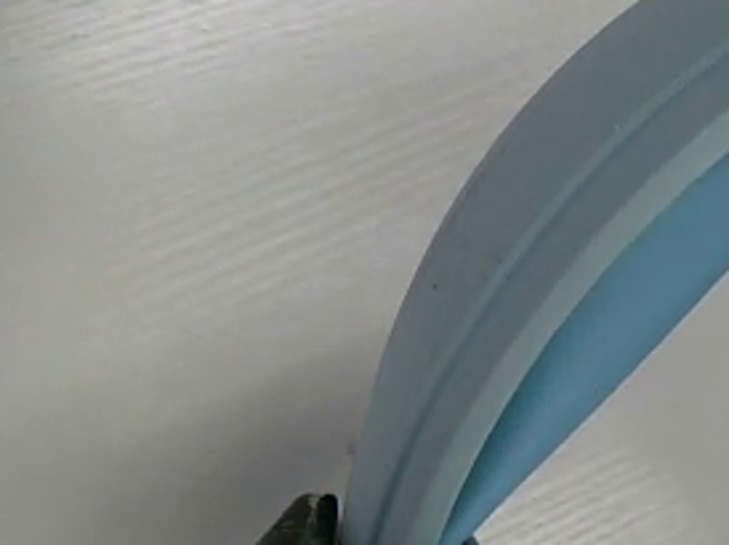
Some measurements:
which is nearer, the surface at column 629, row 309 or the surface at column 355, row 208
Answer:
The surface at column 629, row 309.
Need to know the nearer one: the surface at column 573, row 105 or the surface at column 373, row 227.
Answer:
The surface at column 573, row 105.
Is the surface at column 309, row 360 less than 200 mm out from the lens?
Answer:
No.
